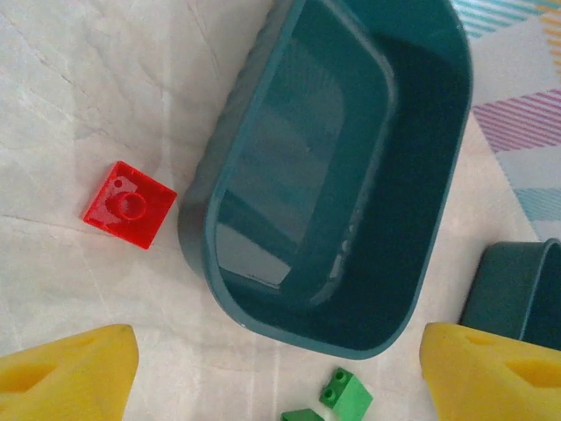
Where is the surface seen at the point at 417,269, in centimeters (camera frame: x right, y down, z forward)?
(9.5, 3.9, 23.0)

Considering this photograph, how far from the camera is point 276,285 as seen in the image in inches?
9.39

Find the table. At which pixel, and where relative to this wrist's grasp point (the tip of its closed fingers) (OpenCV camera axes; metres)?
[80, 106], offset (-0.096, -0.086, 0.074)

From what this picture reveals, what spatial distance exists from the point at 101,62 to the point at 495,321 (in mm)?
420

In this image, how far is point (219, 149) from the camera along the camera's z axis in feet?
0.562

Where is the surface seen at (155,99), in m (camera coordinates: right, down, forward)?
(-0.066, -0.061, 0.188)

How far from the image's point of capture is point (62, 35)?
16.1 cm

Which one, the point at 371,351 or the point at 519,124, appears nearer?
the point at 371,351

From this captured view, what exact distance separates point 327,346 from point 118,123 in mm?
159

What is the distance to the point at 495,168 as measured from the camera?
1.443 ft

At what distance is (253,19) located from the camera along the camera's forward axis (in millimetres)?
221

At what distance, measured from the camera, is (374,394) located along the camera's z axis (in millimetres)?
312

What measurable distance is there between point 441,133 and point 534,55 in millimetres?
169

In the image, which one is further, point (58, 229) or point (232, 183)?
point (232, 183)

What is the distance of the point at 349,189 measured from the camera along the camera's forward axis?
27.7 centimetres

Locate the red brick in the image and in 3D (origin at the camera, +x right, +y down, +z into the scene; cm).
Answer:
(130, 203), at (-7.0, -0.4, 16.6)

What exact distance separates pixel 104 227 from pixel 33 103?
0.214 feet

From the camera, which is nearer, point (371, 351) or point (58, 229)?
point (58, 229)

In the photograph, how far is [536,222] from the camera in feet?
1.814
